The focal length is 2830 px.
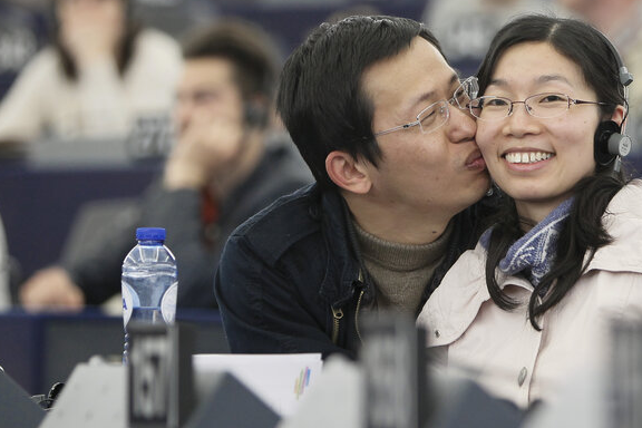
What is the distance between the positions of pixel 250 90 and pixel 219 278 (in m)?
2.80

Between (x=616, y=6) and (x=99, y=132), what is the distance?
2035mm

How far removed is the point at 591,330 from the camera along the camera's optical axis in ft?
13.2

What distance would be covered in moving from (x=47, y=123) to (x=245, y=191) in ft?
12.2

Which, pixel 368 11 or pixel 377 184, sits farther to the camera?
pixel 368 11

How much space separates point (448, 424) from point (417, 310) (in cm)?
214

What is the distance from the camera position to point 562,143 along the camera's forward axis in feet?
14.2

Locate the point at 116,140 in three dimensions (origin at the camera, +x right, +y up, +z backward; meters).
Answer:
(-0.70, 0.25, -9.72)

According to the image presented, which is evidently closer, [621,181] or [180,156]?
[621,181]

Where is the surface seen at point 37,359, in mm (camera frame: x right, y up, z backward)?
(-640, -328, -6400)

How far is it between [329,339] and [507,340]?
519 millimetres

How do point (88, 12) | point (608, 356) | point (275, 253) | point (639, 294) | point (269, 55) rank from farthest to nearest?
point (88, 12), point (269, 55), point (275, 253), point (639, 294), point (608, 356)

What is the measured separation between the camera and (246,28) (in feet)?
26.5

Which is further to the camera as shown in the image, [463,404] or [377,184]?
[377,184]

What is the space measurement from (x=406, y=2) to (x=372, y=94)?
26.8 feet

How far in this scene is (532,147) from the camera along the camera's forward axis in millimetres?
4330

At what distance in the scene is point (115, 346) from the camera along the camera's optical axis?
6.36 meters

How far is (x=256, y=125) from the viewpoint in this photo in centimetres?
767

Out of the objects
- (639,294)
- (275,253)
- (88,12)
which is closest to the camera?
(639,294)

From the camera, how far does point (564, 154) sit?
4.33 metres

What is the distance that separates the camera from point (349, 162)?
4851 mm

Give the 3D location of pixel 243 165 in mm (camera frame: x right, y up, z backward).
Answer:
(-209, 131, -7640)

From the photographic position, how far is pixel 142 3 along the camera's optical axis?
14.0 m
